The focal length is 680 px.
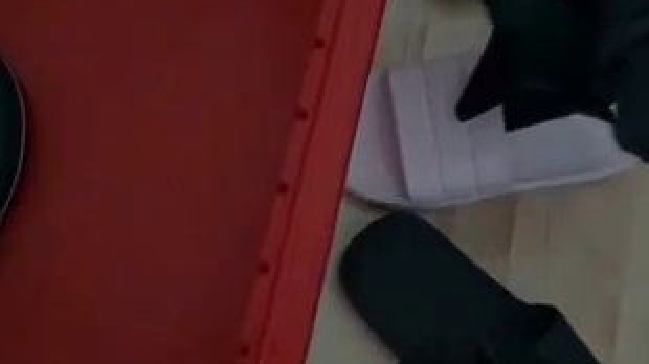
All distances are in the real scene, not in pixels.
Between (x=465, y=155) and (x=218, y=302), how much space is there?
0.200 m

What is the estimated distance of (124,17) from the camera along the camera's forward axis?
47.8cm

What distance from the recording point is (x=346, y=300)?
1.457 ft

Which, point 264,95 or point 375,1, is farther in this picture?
point 264,95

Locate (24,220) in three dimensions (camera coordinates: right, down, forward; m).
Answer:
(-0.181, 0.025, 0.434)

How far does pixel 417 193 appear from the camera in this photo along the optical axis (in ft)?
1.548

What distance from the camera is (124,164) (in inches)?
17.74

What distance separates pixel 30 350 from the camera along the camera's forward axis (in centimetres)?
41.5

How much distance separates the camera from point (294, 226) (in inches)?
9.99

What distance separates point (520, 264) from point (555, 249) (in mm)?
31

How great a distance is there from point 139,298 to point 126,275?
0.016 meters

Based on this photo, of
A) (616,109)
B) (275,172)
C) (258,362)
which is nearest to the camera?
(258,362)

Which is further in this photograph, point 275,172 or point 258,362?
point 275,172

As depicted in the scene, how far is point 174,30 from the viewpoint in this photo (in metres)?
0.480

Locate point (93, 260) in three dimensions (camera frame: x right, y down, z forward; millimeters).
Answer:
(-140, 49, 432)

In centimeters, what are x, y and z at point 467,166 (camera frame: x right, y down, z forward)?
(10.4, -1.1, 48.3)

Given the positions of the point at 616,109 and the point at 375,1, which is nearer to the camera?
the point at 375,1

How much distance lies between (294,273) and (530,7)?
6.86 inches

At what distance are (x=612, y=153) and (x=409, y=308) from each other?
0.210 meters

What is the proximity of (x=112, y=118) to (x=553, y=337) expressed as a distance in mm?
313

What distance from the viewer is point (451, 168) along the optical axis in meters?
0.481

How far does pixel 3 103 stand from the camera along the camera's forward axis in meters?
0.432

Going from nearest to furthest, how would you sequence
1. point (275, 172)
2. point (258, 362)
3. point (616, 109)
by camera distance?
point (258, 362) < point (616, 109) < point (275, 172)
